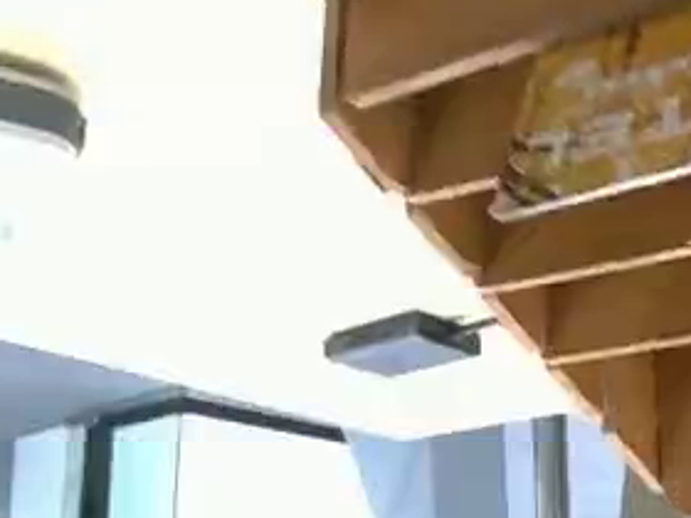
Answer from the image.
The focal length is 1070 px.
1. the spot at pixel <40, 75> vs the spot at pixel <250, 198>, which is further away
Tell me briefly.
The spot at pixel <250, 198> is the farther one.
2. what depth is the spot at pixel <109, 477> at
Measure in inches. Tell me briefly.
Close to 155.6 in.
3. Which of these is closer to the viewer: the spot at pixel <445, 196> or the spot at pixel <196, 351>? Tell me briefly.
Pretty sure it's the spot at pixel <445, 196>.
